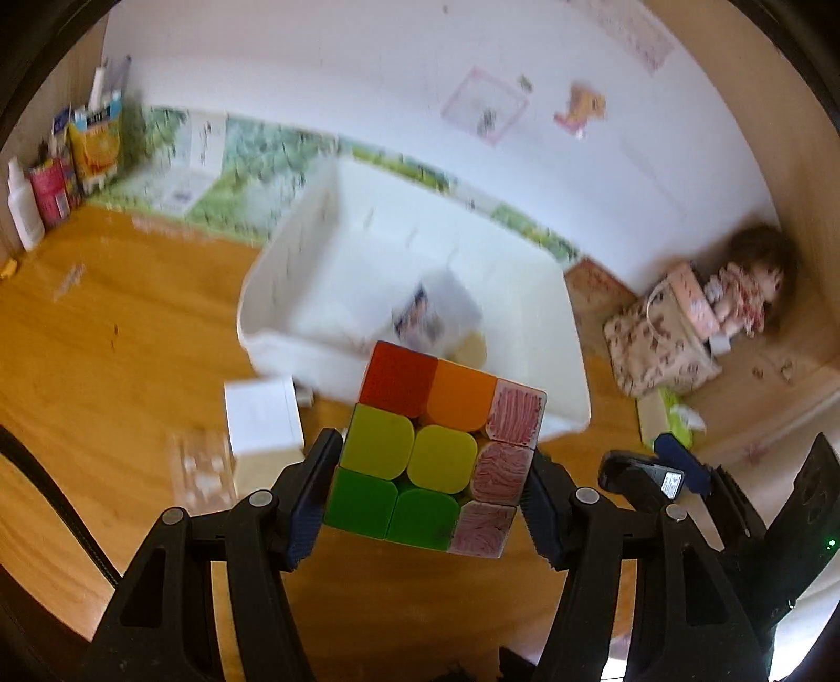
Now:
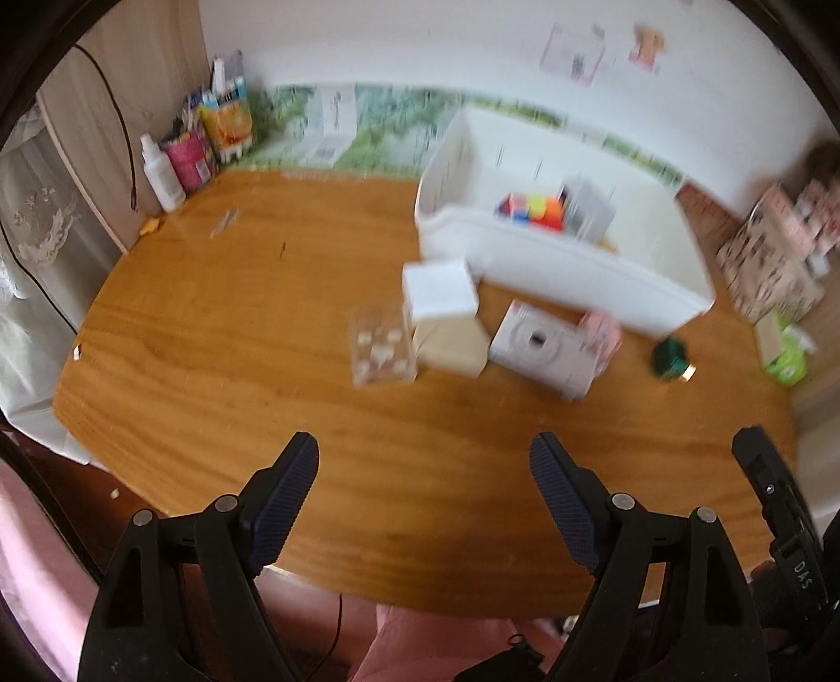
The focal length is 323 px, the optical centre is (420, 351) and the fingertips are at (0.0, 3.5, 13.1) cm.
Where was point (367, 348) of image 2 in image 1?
[192, 475]
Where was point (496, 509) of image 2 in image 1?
[336, 632]
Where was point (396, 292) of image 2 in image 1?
[220, 411]
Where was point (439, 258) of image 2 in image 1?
[264, 376]
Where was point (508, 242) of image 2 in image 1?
[339, 370]
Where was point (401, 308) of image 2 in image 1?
[223, 434]
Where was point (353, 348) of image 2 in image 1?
[178, 473]
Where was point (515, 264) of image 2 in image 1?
[348, 386]
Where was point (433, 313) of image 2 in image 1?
[252, 447]
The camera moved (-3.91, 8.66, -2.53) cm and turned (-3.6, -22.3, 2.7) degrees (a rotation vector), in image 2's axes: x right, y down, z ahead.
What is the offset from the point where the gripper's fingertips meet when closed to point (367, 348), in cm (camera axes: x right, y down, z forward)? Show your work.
Match in image 1: (192, 475)
Lens distortion: too large to triangulate
Depth by eye ≈ 26.5 cm
Right of the camera = (x − centre x) × depth / focal length = (367 − 420) × 26.5 / 323 = -4.3 cm
Down from the camera = (y − centre y) × depth / focal length = (348 − 351) × 26.5 / 323 = -0.2 cm
Offset = (right, down, depth) − fingertips = (-4.3, -0.2, 26.5) − (0.0, 3.5, 13.1) = (-4.3, -3.7, 13.4) cm
Between the fingers? no
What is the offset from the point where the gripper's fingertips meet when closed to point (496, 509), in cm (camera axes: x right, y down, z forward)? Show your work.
Match in image 1: (336, 632)
Lens distortion: too large to triangulate
Depth by eye ≈ 21.5 cm
Right of the camera ≈ 5.6 cm
Down from the camera ≈ 11.8 cm
Offset = (right, down, depth) − fingertips = (5.6, 11.8, 21.5) − (0.0, 3.5, 13.1) = (5.6, 8.3, 8.4) cm
Between the fingers? no
